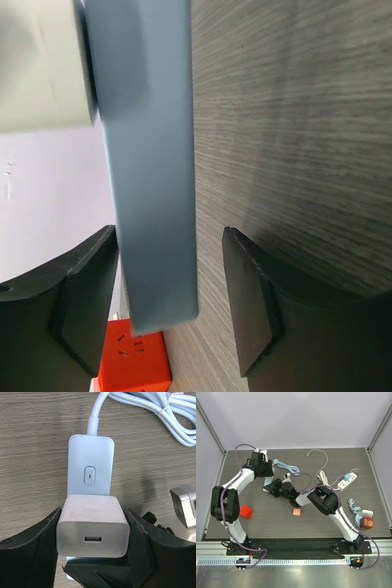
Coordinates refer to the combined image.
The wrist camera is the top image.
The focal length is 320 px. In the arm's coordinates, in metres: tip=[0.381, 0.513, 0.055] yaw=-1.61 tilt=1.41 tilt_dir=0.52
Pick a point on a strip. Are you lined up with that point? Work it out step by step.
Strip: at (150, 163)
Where the gripper would land, going straight down: (237, 234)
Offset right in the image ≈ 0.050 m (measured in the arm's xy plane; from this camera angle, the point appears left of the landing spot)
Offset up in the image ≈ 0.022 m
Image right, in the arm's axes = (cos(yaw), sin(yaw)) = (cos(-1.61), sin(-1.61)) = (-0.039, -0.999)
Image up, in the arm's axes = (-sin(yaw), cos(yaw)) = (0.999, -0.039)
Move = offset right × image right + offset up × image up = 0.050 × (-0.039, -0.999) + 0.022 × (0.999, -0.039) = (0.020, -0.051) m
Target = tip + move = (0.381, 0.513) + (0.020, -0.051) = (0.401, 0.462) m
Distance to move = √(0.020² + (-0.051)²) = 0.055 m
Lined up (within 0.02 m)? 0.055 ≥ 0.02, so no
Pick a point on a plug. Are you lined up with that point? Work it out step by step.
Plug: at (3, 66)
Where the gripper would land, going straight down: (237, 234)
Offset right in the image ≈ 0.075 m (measured in the arm's xy plane; from this camera angle, the point appears left of the landing spot)
Offset up in the image ≈ 0.035 m
Image right, in the arm's axes = (cos(yaw), sin(yaw)) = (cos(-1.61), sin(-1.61)) = (-0.039, -0.999)
Image up, in the arm's axes = (-sin(yaw), cos(yaw)) = (0.999, -0.039)
Move = offset right × image right + offset up × image up = 0.075 × (-0.039, -0.999) + 0.035 × (0.999, -0.039) = (0.032, -0.076) m
Target = tip + move = (0.381, 0.513) + (0.032, -0.076) = (0.413, 0.437) m
Distance to move = √(0.032² + (-0.076)²) = 0.082 m
Lined up (within 0.02 m)? 0.082 ≥ 0.02, so no
